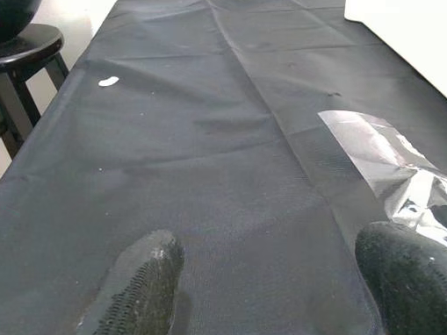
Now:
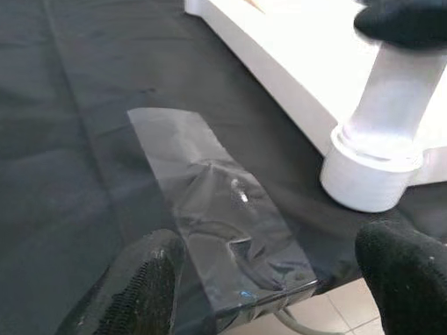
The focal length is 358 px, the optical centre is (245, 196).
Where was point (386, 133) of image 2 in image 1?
out of view
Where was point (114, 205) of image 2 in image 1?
[327, 202]
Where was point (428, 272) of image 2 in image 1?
on the gripper
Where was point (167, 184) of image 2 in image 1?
[377, 185]
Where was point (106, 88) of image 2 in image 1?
[289, 91]
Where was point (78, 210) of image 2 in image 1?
[294, 204]
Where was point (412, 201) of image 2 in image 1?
out of view
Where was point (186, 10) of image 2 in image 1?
[346, 16]
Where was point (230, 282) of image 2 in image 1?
out of view
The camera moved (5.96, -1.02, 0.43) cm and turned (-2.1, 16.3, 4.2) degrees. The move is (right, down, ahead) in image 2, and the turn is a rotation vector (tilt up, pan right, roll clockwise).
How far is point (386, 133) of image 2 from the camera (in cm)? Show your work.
Match in image 1: out of view, so can't triangulate
Depth by eye: about 20.1 cm
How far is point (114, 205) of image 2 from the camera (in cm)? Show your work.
Match in image 1: (327, 202)
Lens distortion: small
Without the rotation = (327, 202) rotated by (2.1, -16.3, -4.2) degrees = (224, 187)
Parallax in x = 224 - 114 = 110 px
Pixels from centre = 224 - 245 = -21 px
Depth = (focal length * move right - pixels from centre * move ahead) / parallax = (358 * 5.96 - (-21) * 0.43) / 110 = (2133.68 - (-9.03)) / 110 = 2142.71 / 110 = 19.5 cm
